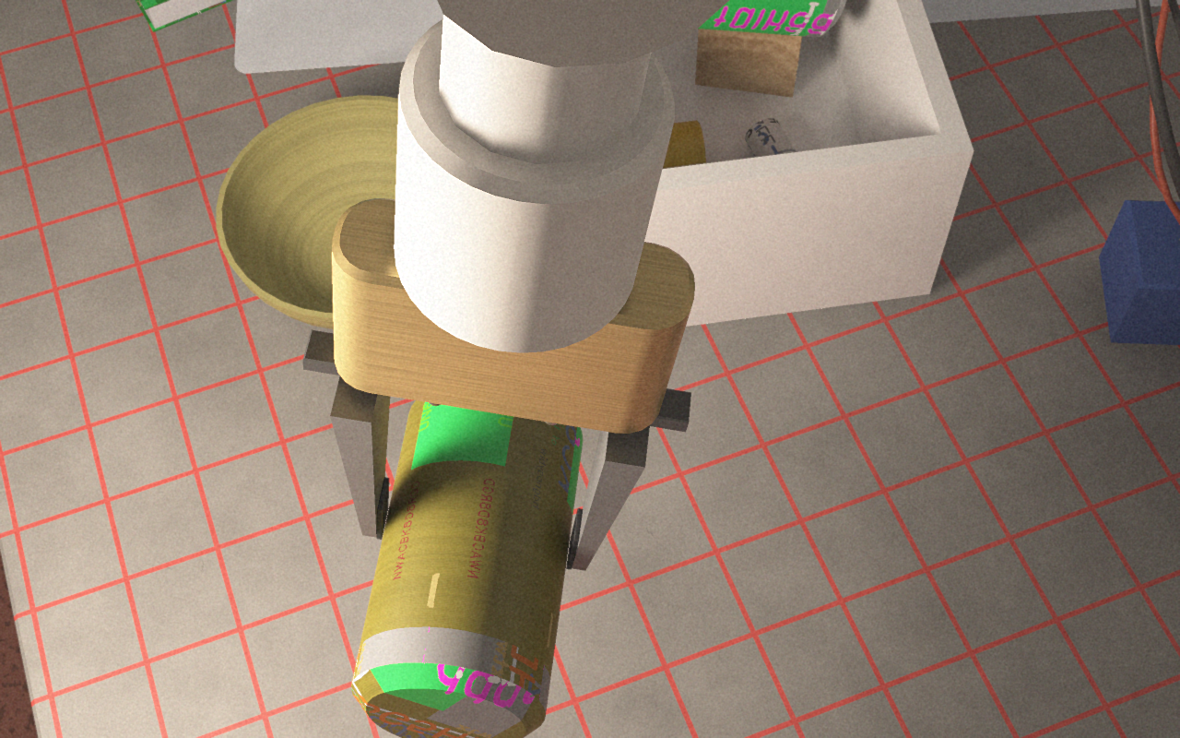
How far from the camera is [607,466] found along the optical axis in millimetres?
454

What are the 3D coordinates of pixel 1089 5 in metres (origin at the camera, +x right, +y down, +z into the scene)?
(0.299, -0.217, 0.930)

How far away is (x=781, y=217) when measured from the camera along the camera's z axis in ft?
2.448

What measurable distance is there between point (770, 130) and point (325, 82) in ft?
0.860

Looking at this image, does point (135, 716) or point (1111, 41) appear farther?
point (1111, 41)

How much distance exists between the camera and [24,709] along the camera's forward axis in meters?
1.617

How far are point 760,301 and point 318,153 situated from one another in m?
0.254

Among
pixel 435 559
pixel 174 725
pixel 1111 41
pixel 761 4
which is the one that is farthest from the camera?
pixel 1111 41

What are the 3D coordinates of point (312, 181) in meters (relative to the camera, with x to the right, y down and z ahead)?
(-0.152, -0.103, 0.852)

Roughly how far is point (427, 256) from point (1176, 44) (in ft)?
2.247

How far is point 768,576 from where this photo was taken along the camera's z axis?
74.5cm

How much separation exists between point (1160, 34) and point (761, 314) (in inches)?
9.32

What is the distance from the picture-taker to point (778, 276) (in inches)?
31.10

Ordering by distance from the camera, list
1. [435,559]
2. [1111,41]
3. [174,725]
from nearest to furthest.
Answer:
[435,559], [174,725], [1111,41]

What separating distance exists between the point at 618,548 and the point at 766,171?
0.194m

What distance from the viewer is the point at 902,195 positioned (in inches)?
29.33

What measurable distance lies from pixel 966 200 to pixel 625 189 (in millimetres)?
552

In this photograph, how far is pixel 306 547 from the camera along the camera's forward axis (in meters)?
0.756

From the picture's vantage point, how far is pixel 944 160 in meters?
0.726

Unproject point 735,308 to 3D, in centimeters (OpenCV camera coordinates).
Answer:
(7.6, -3.1, 81.0)

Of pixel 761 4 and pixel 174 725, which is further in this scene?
pixel 761 4

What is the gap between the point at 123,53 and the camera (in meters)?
0.923
